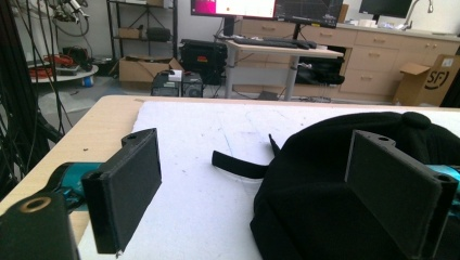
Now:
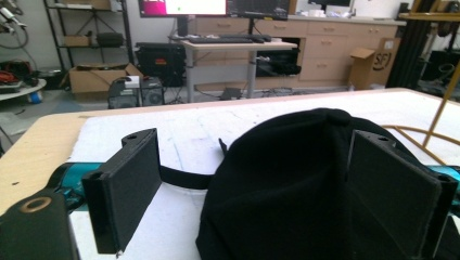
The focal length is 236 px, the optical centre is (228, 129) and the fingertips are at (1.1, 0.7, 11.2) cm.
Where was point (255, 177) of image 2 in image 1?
[313, 171]
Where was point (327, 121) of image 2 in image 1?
[402, 123]
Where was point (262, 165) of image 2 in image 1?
[321, 161]
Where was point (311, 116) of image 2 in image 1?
[382, 117]
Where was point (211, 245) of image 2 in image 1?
[270, 227]
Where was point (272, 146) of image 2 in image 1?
[335, 144]
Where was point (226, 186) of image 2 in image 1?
[282, 177]
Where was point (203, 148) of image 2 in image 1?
[252, 142]
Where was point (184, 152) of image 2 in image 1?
[234, 142]
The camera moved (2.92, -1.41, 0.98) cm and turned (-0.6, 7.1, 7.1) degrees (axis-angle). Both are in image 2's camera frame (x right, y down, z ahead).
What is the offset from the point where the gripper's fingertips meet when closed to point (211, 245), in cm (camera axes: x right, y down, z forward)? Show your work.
Match in image 1: (270, 227)
Lens distortion: small
Corrected for the turn = (270, 227) rotated by (0.6, -7.1, -7.1) degrees = (252, 218)
Parallax in x = 252 - 211 = 41 px
Pixels from centre = 252 - 228 = 24 px
Depth = (focal length · move right - pixels from centre · move ahead) / parallax = (236 · 2.92 - 24 · 0.98) / 41 = (689.12 - 23.52) / 41 = 665.6 / 41 = 16.2 cm
Right of the camera = (x - centre x) · depth / focal length = (211 - 228) · 16.2 / 236 = -1.2 cm
Down from the camera = (y - centre y) · depth / focal length = (245 - 129) · 16.2 / 236 = 8.0 cm
From the fingertips = (right, down, depth) - fingertips = (-1.2, 8.0, 16.2) - (1.1, 0.7, 11.2) = (-2.3, 7.3, 5.0) cm
Between the fingers? no
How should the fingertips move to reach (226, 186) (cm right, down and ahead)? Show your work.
Match in image 1: (282, 177)
Lens distortion: small
Corrected for the turn = (282, 177) rotated by (0.6, -7.1, -7.1) degrees = (257, 168)
Parallax in x = 257 - 226 = 31 px
Pixels from centre = 257 - 228 = 29 px
Depth = (focal length · move right - pixels from centre · move ahead) / parallax = (236 · 2.92 - 29 · 0.98) / 31 = (689.12 - 28.42) / 31 = 660.7 / 31 = 21.3 cm
Right of the camera = (x - centre x) · depth / focal length = (226 - 228) · 21.3 / 236 = -0.2 cm
Down from the camera = (y - centre y) · depth / focal length = (186 - 129) · 21.3 / 236 = 5.1 cm
From the fingertips = (right, down, depth) - fingertips = (-0.2, 5.1, 21.3) - (1.1, 0.7, 11.2) = (-1.3, 4.4, 10.1) cm
Between the fingers? no
